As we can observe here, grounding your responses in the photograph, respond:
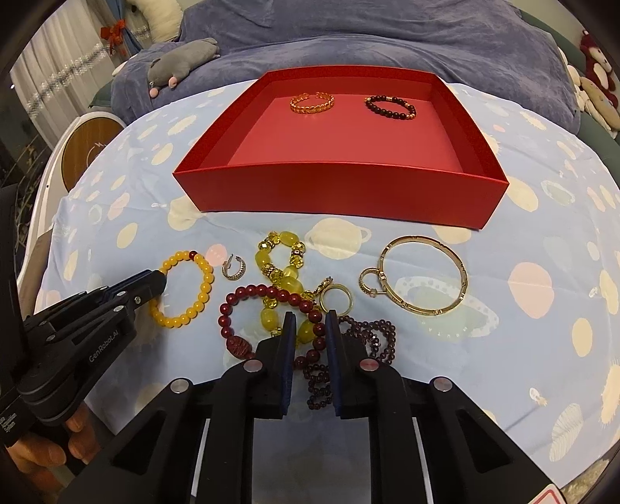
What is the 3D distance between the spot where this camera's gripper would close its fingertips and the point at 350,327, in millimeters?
21

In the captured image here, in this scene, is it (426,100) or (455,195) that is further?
(426,100)

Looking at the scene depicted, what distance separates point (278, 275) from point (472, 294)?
4.95 inches

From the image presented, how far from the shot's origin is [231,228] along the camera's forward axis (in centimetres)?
18.2

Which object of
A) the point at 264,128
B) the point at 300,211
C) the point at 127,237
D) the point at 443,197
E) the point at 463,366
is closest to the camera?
the point at 463,366

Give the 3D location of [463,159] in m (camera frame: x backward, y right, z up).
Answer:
(-0.176, 0.140, 0.094)

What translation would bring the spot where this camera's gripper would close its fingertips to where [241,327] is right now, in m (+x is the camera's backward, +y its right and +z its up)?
(-0.013, -0.045, -0.005)

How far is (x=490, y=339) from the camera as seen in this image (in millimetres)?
112

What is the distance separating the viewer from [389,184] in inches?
5.32

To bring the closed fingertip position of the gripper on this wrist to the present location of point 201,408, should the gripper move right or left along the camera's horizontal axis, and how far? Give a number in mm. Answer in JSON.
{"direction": "left", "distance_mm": 38}

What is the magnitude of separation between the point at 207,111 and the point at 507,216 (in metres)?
0.45

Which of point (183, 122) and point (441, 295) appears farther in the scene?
point (183, 122)

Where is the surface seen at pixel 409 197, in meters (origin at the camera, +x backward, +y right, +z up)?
(-0.141, 0.063, 0.041)

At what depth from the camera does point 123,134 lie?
0.42 metres

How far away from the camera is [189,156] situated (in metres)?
0.17

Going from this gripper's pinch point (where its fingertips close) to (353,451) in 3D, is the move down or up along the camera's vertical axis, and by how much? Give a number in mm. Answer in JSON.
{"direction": "down", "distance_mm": 66}

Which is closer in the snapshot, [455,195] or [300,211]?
[455,195]

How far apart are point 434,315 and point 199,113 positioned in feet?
1.50

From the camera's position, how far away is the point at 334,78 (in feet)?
0.86

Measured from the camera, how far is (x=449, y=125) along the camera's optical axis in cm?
19.9

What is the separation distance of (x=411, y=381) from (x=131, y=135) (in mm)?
664

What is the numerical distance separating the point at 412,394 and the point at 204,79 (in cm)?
112.8

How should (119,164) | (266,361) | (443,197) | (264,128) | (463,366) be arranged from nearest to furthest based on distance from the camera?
(266,361)
(463,366)
(443,197)
(264,128)
(119,164)

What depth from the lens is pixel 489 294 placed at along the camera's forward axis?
0.413ft

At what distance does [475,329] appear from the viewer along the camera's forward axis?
11.8 centimetres

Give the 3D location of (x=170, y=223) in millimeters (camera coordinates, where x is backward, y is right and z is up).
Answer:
(-199, -135, 36)

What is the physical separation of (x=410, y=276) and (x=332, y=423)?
3.92 inches
